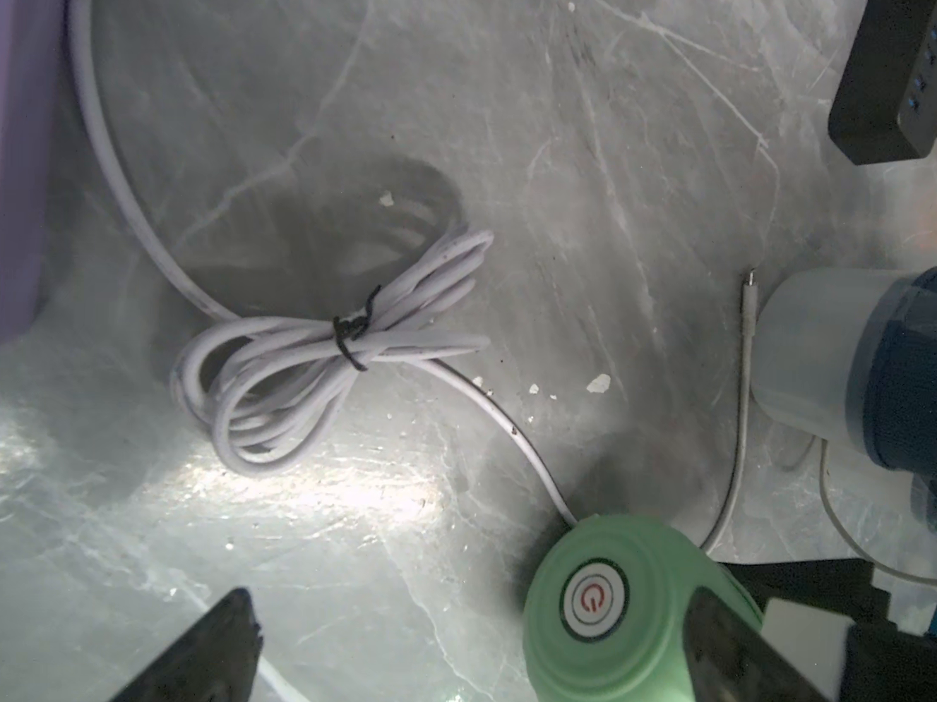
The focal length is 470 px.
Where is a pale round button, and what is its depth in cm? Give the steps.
Position in the image: (592, 600)
Opposite edges: (563, 601), (625, 601)
Size in the image = 625 − 563 = 62 px
True size ≈ 2.4 cm
Distance = focal length × true size ÷ size in the image = 470 × 2.4 ÷ 62 = 18.2 cm
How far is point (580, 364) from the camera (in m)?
0.203
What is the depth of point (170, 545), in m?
0.140
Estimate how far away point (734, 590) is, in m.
0.170
